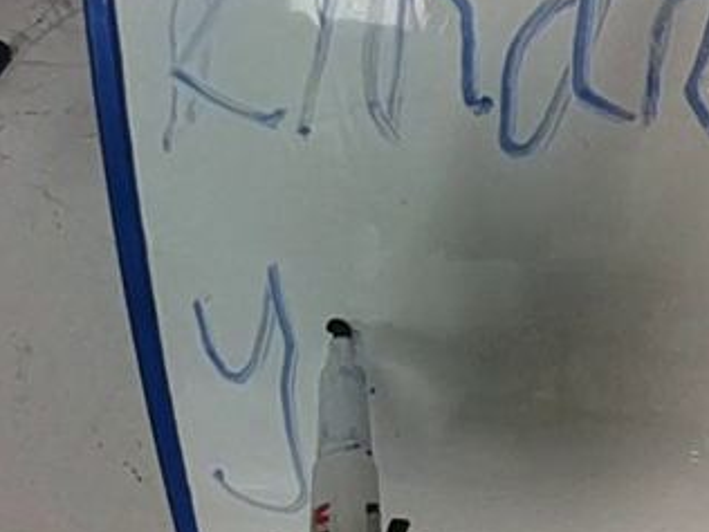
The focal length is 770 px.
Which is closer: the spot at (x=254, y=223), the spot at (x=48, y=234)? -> The spot at (x=254, y=223)
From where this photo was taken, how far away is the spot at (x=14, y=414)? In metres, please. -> 0.240 meters
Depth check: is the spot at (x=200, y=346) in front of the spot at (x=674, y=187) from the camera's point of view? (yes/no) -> No
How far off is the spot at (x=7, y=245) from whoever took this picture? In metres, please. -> 0.272 meters
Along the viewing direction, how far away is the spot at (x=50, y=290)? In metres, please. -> 0.261 meters
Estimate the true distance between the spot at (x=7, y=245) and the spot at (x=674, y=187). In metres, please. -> 0.238 meters
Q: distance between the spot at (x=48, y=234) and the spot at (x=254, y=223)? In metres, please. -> 0.169 meters
